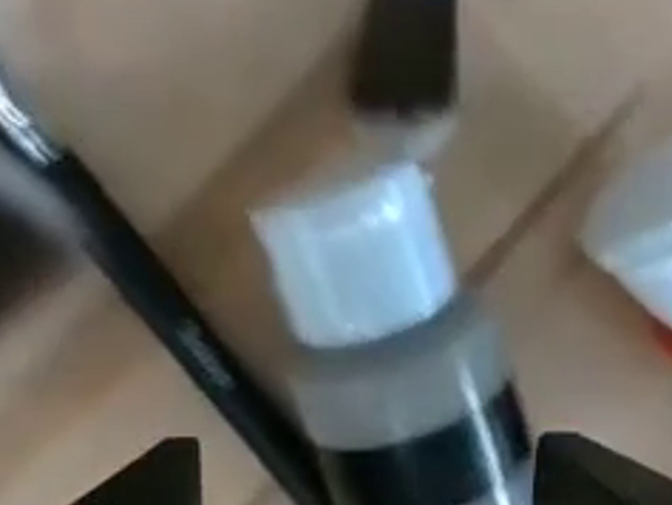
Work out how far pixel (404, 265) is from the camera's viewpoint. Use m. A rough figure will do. 0.13 metres.
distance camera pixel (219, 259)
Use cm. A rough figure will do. 15 centimetres.
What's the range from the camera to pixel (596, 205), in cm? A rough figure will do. 16 centimetres.
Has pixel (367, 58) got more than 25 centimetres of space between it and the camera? No.
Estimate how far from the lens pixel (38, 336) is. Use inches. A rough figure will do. 6 inches.
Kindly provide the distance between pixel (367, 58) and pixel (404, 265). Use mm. 39 millimetres.
